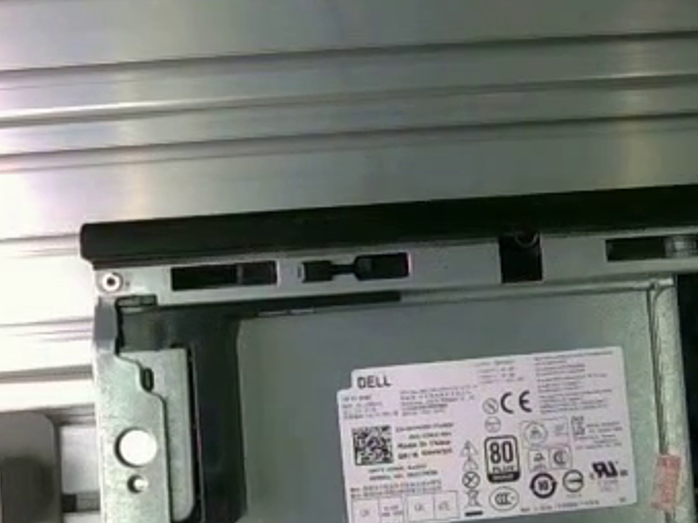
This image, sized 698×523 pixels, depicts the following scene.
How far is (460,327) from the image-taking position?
8.49 inches

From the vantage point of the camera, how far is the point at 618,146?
39.1 cm

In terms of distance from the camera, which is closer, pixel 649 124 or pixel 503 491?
pixel 503 491

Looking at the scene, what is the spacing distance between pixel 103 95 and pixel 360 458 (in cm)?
24.9

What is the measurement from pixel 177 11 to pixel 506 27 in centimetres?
15.5

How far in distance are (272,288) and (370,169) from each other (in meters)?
0.188

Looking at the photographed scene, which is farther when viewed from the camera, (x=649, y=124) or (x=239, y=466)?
(x=649, y=124)

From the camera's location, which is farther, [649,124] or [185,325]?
[649,124]

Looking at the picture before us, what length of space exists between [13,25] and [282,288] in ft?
0.851

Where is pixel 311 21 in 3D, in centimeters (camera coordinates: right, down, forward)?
(-1.8, -11.2, 39.6)

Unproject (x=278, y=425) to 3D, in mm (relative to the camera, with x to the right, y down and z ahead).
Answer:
(-19, 43, 211)

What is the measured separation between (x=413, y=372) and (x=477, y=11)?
0.788ft

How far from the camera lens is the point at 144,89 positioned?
0.389 m

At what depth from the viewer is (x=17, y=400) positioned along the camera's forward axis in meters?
0.365

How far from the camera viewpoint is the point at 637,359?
0.216 m

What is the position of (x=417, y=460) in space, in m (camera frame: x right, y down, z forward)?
(0.018, 0.053, 0.211)

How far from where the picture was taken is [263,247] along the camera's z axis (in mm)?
208

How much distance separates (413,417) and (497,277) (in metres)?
0.043

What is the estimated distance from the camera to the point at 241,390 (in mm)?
212

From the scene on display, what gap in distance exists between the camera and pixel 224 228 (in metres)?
0.208

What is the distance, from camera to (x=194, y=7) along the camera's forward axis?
0.395 meters
